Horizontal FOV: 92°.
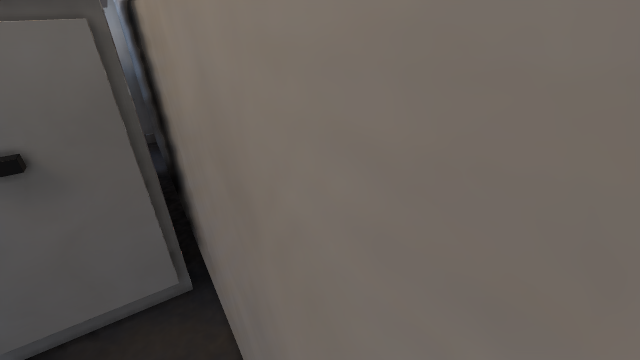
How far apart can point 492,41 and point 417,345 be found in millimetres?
149

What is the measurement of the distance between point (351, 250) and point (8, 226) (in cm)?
141.0

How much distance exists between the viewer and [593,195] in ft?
0.258

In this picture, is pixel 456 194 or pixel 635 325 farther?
pixel 456 194

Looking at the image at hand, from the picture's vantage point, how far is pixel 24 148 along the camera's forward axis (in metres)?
1.009

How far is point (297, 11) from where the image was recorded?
17.5 centimetres

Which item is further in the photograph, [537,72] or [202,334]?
[202,334]

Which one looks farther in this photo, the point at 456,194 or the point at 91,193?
the point at 91,193

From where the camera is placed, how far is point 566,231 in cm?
8.6

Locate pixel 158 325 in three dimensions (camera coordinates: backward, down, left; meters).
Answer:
(-1.453, 0.688, 0.763)

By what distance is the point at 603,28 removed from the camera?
0.224ft

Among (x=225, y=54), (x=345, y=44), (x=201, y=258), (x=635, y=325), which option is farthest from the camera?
(x=201, y=258)

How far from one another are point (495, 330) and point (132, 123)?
1357mm

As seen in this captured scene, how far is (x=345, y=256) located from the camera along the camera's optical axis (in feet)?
0.685

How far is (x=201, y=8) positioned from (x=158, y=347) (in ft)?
4.892

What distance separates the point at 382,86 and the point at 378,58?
12mm

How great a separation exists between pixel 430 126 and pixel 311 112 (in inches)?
3.67

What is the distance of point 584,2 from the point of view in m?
0.070

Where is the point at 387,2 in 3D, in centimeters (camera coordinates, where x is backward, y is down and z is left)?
(-11.8, -6.8, -2.6)

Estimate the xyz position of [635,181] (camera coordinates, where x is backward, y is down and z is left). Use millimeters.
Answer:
(-71, 0, -73)

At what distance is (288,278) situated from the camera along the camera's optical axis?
0.347 meters

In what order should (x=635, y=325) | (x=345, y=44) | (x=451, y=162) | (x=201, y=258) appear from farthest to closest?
1. (x=201, y=258)
2. (x=345, y=44)
3. (x=451, y=162)
4. (x=635, y=325)

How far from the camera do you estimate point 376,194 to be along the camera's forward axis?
15.9 centimetres
